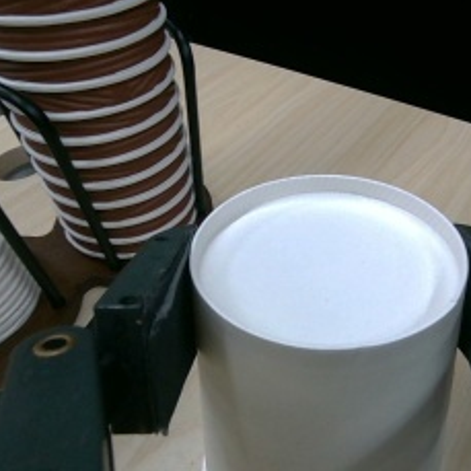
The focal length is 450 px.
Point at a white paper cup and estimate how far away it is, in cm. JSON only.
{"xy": [328, 258], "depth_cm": 9.2}
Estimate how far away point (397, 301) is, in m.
0.083
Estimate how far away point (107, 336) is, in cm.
7.1
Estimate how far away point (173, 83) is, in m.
0.243
